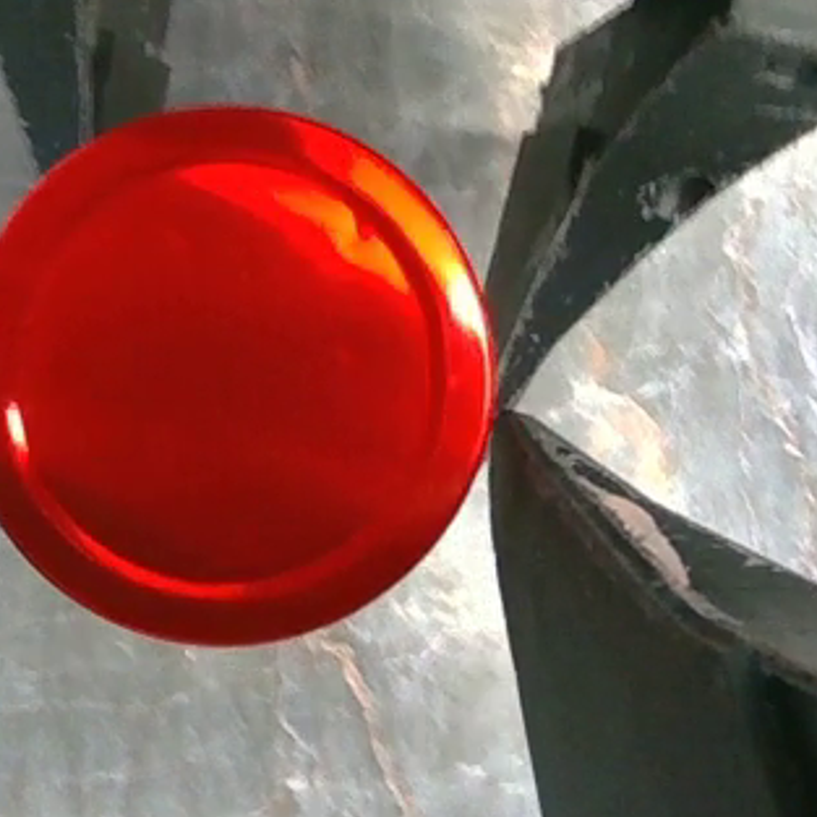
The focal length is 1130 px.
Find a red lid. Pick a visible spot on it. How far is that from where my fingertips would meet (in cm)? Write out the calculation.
Where the fingertips would meet: at (240, 440), depth ~ 14.9 cm
Red lid: at (225, 340), depth ~ 12.8 cm
Forward = object depth - fingertip depth = 12.8 - 14.9 = -2.1 cm
Right of the fingertips ~ -0.1 cm
Down from the fingertips ~ -1.4 cm
Distance = sqrt(forward**2 + right**2 + down**2) = sqrt((-2.1)**2 + (-0.1)**2 + (-1.4)**2) = 2.5 cm
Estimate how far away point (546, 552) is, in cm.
11.7
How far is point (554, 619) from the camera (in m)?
0.114
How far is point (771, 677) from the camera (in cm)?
6.8
